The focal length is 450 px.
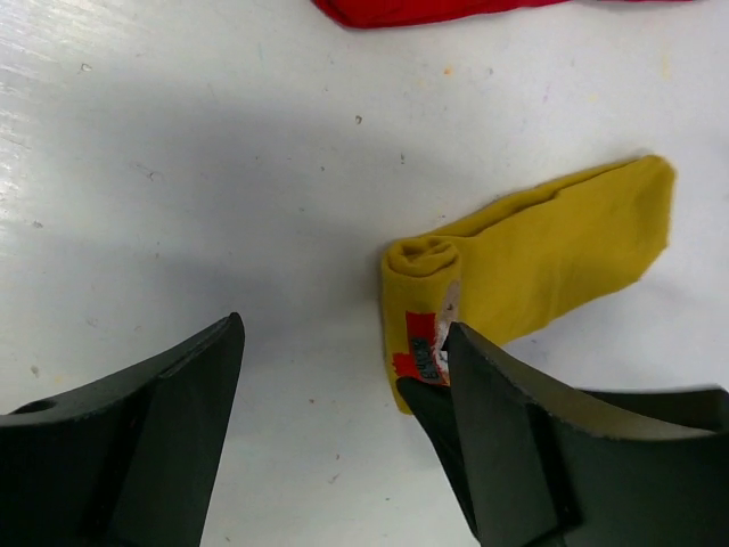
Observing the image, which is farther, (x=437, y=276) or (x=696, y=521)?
(x=437, y=276)

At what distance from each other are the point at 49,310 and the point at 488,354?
0.451ft

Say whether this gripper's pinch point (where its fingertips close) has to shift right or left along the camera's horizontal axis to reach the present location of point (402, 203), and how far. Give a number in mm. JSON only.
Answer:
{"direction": "right", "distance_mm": 23}

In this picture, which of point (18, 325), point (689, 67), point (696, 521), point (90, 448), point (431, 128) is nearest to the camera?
point (696, 521)

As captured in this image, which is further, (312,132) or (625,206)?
(625,206)

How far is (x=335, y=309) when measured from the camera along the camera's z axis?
195mm

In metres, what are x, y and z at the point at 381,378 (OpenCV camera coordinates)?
(0.009, 0.051, 0.224)

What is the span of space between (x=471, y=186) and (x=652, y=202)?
12.9 cm

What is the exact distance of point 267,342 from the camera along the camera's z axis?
18.6 centimetres

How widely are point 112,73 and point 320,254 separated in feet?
0.303

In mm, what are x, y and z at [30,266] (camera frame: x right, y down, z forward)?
(-103, -3, 137)

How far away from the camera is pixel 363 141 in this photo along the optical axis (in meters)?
0.172

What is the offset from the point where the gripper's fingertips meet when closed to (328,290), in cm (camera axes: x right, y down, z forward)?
(-0.9, -1.2, 4.1)

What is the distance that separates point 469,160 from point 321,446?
15.5cm

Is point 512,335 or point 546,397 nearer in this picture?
point 546,397

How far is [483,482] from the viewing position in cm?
10.7

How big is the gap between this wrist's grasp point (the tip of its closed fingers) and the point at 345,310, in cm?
4.9

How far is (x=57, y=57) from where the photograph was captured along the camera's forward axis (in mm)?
121

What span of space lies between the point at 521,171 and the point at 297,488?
0.193 m

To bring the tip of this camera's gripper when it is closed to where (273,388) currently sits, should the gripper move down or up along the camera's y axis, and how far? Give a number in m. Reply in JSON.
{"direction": "down", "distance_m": 0.031}

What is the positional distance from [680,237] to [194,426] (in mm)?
336

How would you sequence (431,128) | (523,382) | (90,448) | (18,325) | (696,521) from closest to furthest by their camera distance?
(696,521) → (90,448) → (523,382) → (18,325) → (431,128)

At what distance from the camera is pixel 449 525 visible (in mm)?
308

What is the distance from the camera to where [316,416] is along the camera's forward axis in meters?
0.213

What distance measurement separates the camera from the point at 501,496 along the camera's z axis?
0.093 meters

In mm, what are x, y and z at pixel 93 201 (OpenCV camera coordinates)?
(-84, -24, 138)

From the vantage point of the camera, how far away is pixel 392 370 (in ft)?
0.680
